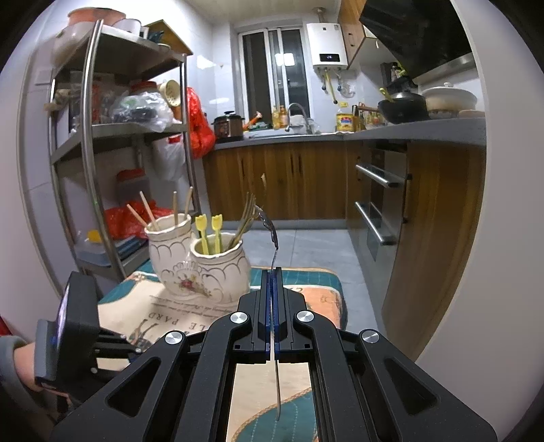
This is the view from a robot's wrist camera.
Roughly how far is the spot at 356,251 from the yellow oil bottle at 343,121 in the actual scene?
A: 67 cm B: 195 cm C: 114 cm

C: 114 cm

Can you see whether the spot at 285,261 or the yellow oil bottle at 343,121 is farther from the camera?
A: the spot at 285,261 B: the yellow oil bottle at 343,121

B: the yellow oil bottle at 343,121

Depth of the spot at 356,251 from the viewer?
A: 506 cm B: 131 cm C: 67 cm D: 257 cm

B: 131 cm

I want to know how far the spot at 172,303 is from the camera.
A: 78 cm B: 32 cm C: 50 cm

B: 32 cm

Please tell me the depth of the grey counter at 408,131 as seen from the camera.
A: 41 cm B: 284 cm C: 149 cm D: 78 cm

A: 41 cm

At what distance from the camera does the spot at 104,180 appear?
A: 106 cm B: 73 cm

B: 73 cm

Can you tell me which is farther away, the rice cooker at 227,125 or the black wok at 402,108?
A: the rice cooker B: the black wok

A: the rice cooker

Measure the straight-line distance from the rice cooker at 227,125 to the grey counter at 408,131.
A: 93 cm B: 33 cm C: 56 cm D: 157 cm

D: 157 cm

